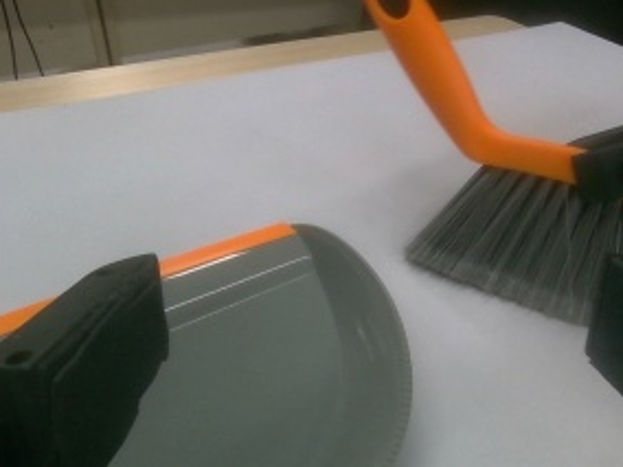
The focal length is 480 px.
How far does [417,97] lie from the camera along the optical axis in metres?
0.401

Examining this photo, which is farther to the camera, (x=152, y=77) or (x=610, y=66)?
(x=610, y=66)

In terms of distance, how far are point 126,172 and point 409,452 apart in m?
0.223

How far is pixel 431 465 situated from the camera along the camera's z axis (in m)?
0.170

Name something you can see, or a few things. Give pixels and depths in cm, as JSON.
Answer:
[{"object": "grey dustpan", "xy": [303, 354], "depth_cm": 20.0}]

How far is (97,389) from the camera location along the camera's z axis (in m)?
0.069

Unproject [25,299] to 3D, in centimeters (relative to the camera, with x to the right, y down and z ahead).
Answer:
(-12.7, 2.9, 21.4)

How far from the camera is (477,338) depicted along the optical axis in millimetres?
215

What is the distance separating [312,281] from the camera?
230mm

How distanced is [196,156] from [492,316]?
20.2cm

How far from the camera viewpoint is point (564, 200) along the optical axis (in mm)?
233

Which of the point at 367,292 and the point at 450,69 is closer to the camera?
the point at 367,292

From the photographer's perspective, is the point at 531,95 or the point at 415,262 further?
the point at 531,95

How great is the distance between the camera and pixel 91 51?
4.335 feet

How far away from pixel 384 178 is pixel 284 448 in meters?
0.186

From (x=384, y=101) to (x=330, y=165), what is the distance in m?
0.111

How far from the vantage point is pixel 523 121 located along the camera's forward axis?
1.264 feet

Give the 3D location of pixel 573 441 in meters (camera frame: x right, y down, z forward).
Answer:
(0.103, 0.082, 0.180)
